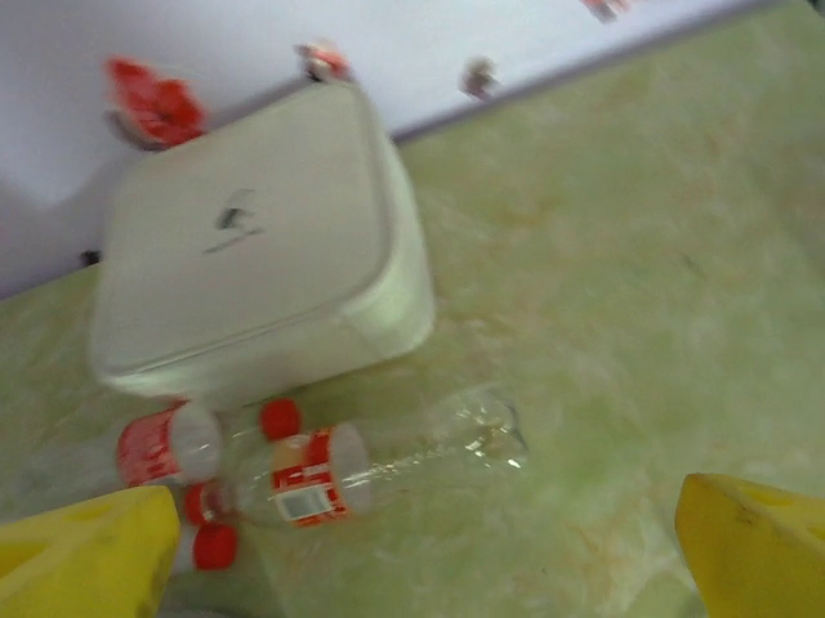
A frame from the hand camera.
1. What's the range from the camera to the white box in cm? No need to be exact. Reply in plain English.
The distance from the camera to the white box is 36 centimetres.
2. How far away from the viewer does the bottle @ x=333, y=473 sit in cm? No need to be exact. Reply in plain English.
From the lens, the bottle @ x=333, y=473 is about 31 centimetres away.
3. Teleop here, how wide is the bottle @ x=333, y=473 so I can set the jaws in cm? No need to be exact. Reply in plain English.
The width of the bottle @ x=333, y=473 is 6 centimetres.
